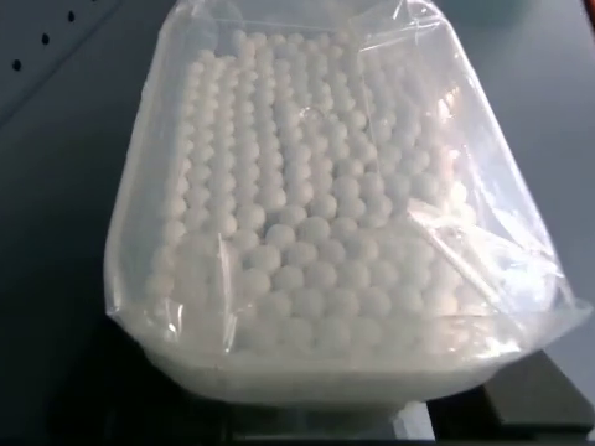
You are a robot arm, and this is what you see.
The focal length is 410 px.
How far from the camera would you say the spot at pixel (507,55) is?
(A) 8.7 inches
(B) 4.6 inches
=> (A)
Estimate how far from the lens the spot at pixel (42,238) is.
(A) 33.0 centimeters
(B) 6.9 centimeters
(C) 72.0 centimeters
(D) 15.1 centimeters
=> (D)
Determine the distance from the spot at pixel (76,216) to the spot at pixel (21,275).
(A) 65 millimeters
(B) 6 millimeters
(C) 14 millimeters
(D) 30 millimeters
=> (D)
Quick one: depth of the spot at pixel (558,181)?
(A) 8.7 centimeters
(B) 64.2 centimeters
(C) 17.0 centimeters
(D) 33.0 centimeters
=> (C)
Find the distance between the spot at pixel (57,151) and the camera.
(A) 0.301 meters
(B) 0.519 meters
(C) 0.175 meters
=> (C)
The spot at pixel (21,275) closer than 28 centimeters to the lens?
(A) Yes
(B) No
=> (A)
